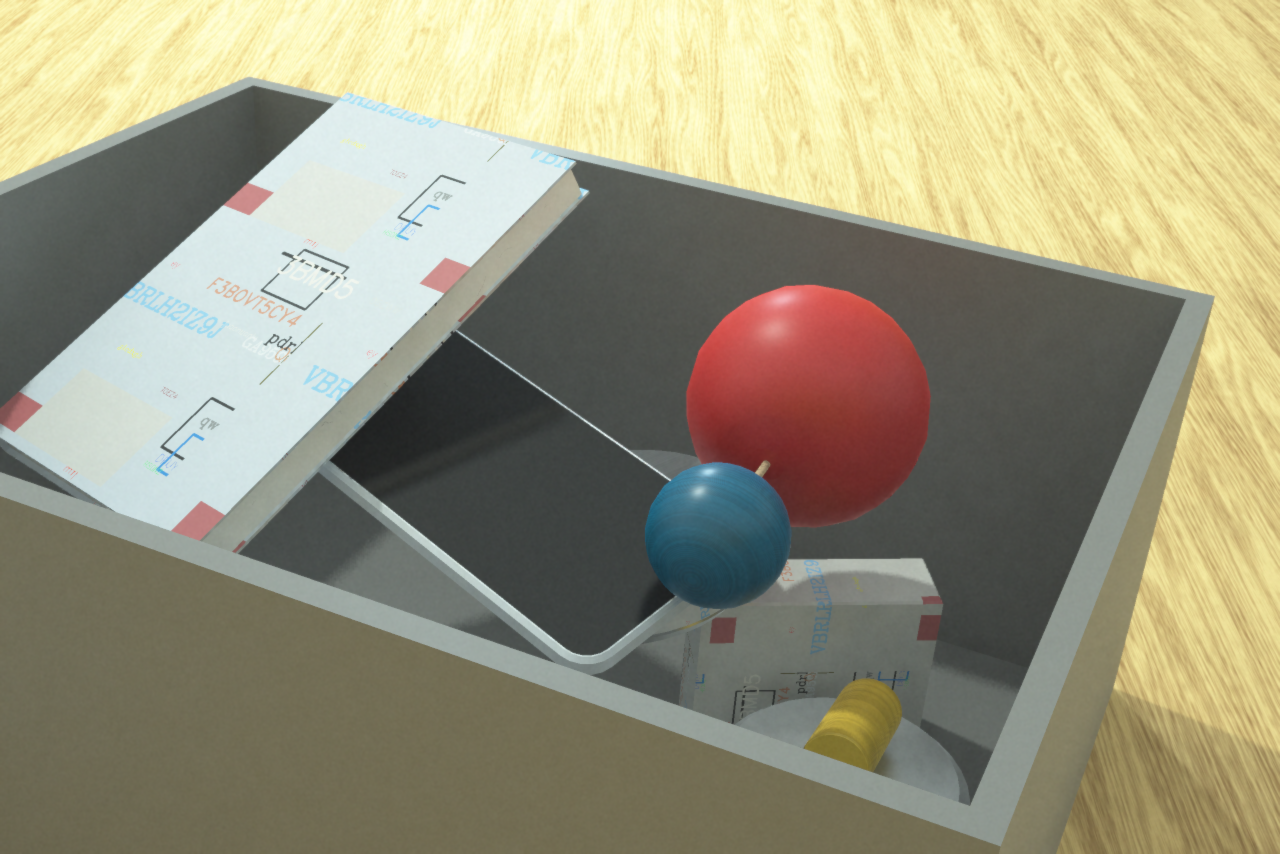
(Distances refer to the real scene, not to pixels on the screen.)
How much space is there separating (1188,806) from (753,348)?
0.243 meters

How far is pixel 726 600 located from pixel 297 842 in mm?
135

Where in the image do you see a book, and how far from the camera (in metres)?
[286,320], 0.551 metres

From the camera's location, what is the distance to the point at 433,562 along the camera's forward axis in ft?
1.671

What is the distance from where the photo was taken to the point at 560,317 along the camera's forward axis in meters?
0.680

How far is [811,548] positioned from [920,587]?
0.100 meters

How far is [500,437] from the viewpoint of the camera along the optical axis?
543mm

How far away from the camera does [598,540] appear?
0.512 metres

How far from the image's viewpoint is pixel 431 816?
399 mm

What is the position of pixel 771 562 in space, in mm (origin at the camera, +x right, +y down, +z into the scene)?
(37, 39, 474)

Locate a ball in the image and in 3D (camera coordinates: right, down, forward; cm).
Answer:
[718,536], at (2.2, 3.1, 46.6)

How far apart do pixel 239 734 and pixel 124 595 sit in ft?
0.147

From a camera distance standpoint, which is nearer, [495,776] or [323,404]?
[495,776]

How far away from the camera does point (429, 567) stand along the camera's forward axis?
69.1cm

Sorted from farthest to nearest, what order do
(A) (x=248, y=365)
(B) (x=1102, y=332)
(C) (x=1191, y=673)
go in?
(C) (x=1191, y=673) → (B) (x=1102, y=332) → (A) (x=248, y=365)

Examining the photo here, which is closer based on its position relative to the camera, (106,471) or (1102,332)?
(106,471)

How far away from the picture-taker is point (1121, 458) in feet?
1.537

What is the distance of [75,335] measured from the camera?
2.080ft

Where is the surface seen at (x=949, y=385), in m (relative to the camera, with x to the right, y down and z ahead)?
(0.115, -0.015, 0.619)
